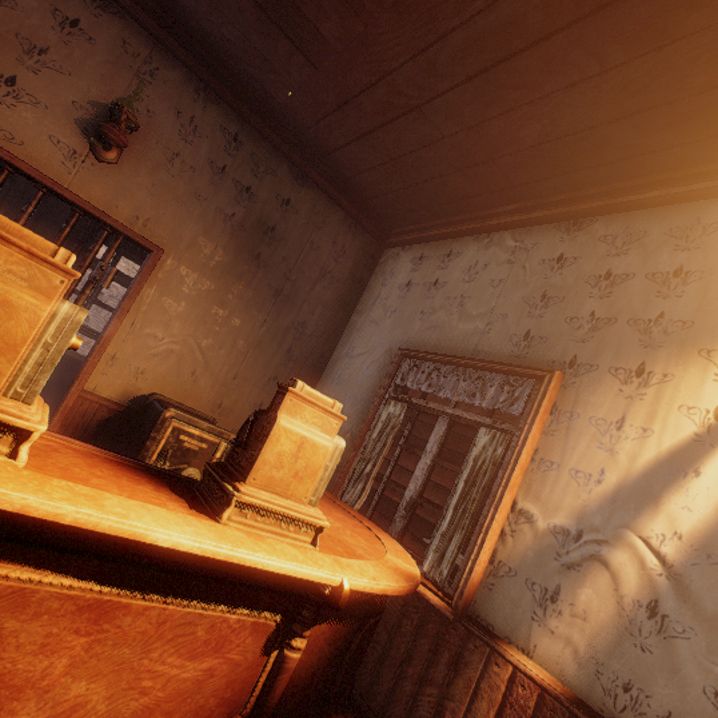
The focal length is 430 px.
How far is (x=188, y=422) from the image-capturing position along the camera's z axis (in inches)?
130

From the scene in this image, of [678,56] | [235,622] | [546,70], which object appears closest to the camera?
[235,622]

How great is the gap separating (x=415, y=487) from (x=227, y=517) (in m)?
1.95

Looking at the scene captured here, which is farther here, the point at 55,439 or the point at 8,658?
the point at 55,439

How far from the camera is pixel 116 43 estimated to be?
3.46 metres

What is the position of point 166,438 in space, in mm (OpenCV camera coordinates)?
(-1485, 613, 3217)

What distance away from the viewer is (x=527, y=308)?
3299 millimetres

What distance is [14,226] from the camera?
1.19m

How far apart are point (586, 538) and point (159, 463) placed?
9.47 ft

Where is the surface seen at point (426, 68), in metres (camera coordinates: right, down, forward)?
(0.45, -1.98, 2.99)

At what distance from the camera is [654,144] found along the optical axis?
2.77 m

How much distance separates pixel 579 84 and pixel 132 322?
3.75m

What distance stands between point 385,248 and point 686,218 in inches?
121

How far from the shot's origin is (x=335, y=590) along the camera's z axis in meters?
1.60

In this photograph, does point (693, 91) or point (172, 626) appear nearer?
point (172, 626)

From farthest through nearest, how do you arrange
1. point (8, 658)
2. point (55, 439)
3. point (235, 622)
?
point (55, 439) > point (235, 622) > point (8, 658)

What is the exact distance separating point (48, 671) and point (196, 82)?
171 inches

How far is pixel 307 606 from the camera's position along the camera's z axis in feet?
5.43

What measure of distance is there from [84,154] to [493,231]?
3.52 m

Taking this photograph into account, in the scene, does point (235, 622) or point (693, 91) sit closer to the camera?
point (235, 622)

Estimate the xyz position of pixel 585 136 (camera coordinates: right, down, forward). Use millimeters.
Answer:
(1500, -1475, 2934)

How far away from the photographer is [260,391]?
4526 mm

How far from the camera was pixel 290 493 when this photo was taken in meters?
1.75
